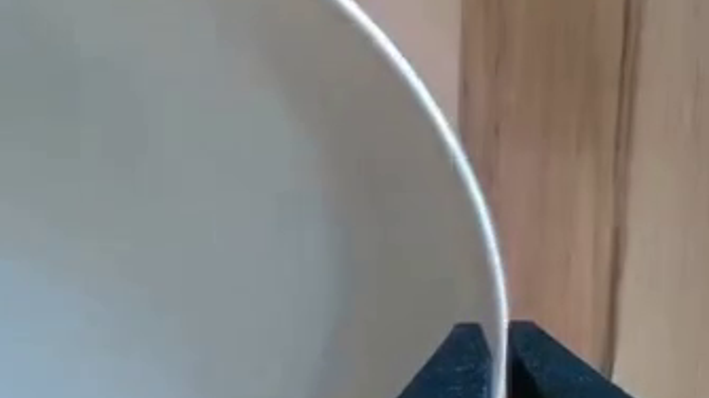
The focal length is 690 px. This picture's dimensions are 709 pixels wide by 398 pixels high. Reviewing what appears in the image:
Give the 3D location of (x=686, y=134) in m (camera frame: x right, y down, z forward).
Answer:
(0.077, -0.015, 0.152)

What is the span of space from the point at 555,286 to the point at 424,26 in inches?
2.86

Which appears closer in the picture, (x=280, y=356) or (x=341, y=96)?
(x=341, y=96)

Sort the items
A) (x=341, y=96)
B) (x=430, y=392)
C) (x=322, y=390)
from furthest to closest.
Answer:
(x=322, y=390)
(x=341, y=96)
(x=430, y=392)

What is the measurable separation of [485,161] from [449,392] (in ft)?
0.311

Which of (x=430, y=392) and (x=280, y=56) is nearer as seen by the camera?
(x=430, y=392)

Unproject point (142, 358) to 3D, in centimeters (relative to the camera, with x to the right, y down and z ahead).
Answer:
(-5.8, 4.5, 19.5)

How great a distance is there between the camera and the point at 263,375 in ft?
0.611

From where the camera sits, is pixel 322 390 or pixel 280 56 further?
pixel 322 390

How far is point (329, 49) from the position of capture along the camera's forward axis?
0.481ft

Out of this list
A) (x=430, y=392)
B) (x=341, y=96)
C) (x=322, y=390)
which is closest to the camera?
(x=430, y=392)

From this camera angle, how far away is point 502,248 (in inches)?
6.70

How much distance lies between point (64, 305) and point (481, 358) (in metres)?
0.144

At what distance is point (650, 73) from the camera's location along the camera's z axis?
149 mm

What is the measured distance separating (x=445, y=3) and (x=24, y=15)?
3.64 inches

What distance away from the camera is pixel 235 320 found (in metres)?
0.185

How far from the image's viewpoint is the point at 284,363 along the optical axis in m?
0.183

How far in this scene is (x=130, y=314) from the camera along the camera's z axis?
0.192 metres

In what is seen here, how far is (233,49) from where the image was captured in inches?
6.06

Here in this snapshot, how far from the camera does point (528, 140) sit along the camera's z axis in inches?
6.28

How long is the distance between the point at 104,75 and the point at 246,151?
36mm

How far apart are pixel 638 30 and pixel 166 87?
0.351 feet

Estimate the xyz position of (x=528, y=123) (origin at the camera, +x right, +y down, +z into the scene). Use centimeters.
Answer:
(4.1, -1.8, 15.8)
